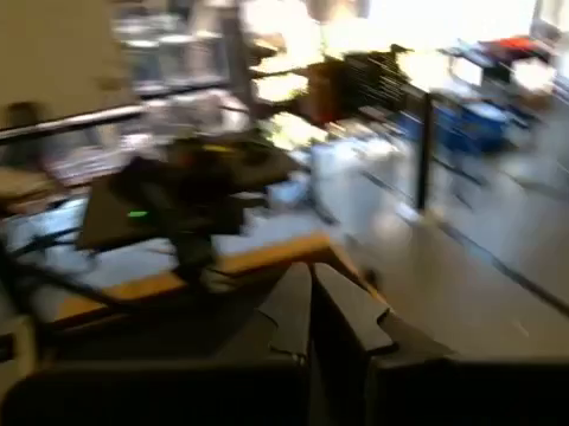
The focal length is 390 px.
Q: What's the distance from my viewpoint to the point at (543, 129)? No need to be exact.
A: ~14 feet.
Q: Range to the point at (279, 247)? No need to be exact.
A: ~4 feet.
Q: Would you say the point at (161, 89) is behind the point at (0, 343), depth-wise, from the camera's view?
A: Yes.
